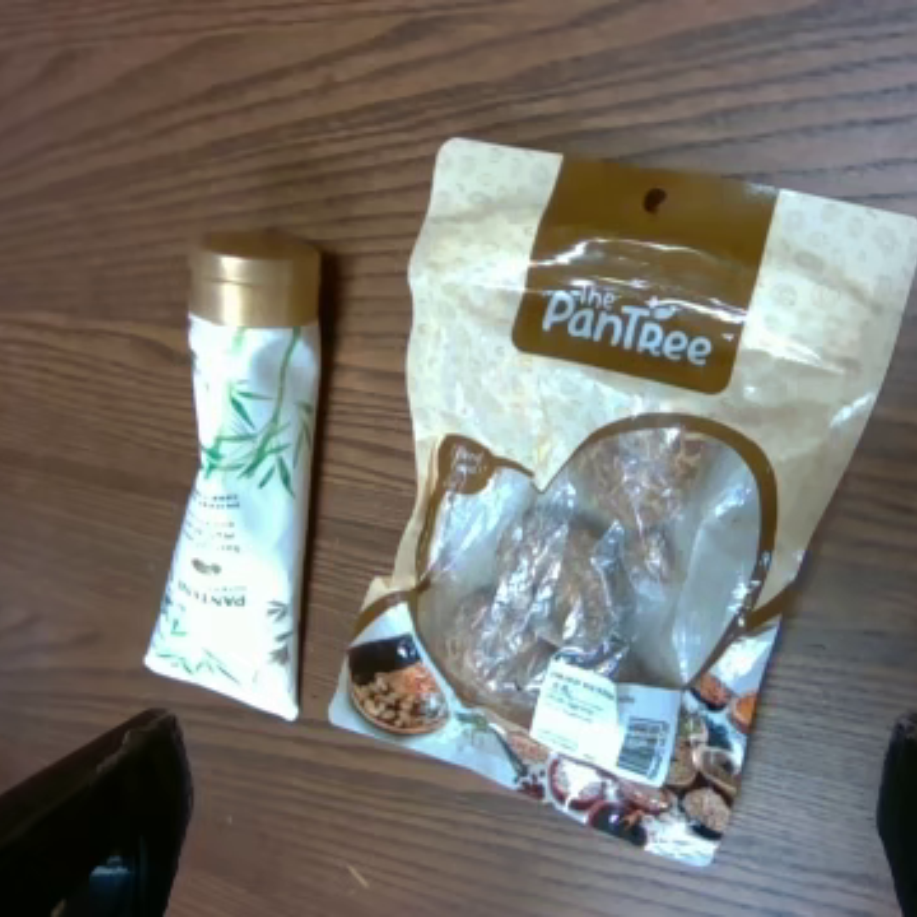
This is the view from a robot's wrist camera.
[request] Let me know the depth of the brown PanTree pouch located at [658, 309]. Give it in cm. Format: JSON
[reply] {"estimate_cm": 25.7}
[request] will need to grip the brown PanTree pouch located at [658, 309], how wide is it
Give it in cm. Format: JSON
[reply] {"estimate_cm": 14.0}
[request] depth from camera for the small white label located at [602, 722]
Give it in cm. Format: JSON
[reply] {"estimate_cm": 28.4}
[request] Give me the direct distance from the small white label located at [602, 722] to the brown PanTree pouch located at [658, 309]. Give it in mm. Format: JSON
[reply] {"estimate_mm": 141}
